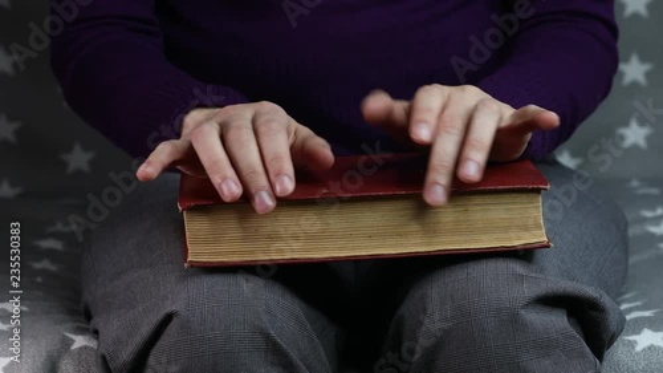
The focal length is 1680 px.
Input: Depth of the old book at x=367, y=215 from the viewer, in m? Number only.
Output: 1.070
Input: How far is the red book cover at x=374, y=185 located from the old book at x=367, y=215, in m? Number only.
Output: 0.020
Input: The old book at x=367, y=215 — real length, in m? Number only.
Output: 0.227
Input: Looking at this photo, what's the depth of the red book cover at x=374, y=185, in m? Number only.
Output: 1.075
